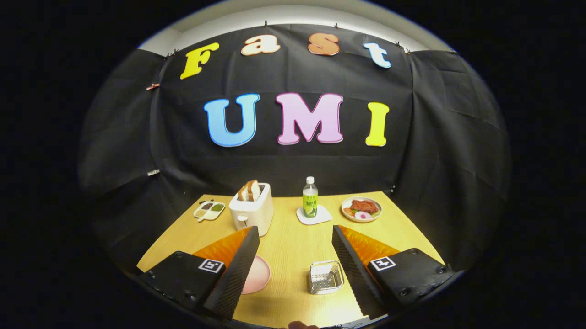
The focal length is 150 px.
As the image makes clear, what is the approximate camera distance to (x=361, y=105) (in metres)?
0.686

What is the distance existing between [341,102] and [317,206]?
619 mm

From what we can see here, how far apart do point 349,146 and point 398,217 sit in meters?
0.498

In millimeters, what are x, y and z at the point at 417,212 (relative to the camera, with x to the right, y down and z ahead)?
(811, 321, 725)

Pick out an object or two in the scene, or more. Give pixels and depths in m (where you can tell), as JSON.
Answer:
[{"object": "white coaster", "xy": [319, 218], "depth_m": 0.615}, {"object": "white toaster", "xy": [251, 210], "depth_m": 0.470}, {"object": "small square wire cutlery holder", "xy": [325, 277]}, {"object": "round pink plate", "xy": [258, 275], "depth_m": 0.322}, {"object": "small white divided dish", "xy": [209, 211], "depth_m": 0.662}]

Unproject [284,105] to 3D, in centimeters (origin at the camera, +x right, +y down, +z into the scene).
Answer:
(-6.3, -36.9, 67.3)

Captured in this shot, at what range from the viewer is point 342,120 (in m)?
0.717

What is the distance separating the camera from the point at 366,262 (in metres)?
0.073

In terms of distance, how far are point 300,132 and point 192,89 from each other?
0.729 m

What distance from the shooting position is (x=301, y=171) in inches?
32.04

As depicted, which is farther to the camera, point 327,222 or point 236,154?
point 236,154

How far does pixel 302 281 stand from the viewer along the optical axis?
307 mm

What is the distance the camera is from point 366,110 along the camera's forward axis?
2.289ft

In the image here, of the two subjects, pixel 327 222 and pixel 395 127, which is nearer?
pixel 327 222

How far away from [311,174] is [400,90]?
2.797ft

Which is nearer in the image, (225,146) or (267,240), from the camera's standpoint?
(267,240)

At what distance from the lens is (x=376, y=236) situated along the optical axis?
0.467 meters

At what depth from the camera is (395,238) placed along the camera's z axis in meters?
0.426
